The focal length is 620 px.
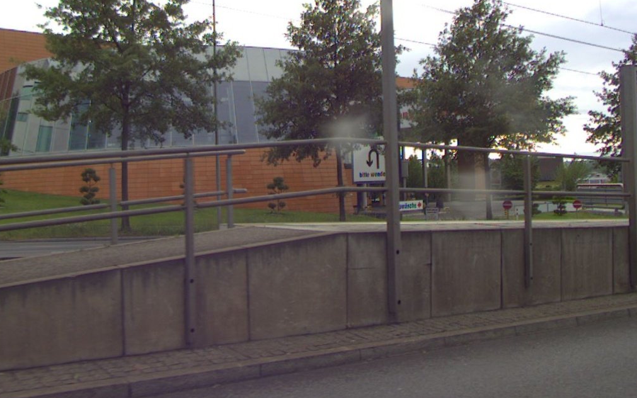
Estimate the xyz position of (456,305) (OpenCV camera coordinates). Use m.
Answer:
(1.53, 1.15, 7.37)

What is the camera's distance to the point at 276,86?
103 ft

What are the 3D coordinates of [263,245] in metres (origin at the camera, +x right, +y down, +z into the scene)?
(-0.52, 0.41, 5.72)

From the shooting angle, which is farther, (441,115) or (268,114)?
(441,115)

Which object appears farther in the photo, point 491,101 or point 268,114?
point 491,101

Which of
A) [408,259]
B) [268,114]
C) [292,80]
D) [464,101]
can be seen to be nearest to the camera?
[408,259]

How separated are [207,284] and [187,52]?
19990 millimetres

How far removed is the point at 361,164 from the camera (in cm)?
4521

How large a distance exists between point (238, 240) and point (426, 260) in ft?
7.64

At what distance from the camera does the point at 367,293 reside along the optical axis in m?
6.52

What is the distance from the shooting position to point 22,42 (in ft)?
173

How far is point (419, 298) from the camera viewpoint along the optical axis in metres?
7.05

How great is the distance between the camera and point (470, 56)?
36741 millimetres

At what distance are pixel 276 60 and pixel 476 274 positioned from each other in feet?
83.3

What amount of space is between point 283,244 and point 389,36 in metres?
2.40

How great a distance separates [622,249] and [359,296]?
5.01 meters

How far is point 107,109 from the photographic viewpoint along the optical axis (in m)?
27.2

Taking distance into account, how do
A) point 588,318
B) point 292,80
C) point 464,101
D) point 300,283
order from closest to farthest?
point 300,283, point 588,318, point 292,80, point 464,101

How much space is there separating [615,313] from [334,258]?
3983 mm

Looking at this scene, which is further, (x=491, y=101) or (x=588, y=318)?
(x=491, y=101)

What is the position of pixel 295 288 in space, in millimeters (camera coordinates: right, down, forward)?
(-232, 819, 5942)

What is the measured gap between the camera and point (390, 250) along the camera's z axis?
662 centimetres

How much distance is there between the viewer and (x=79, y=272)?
15.3 feet
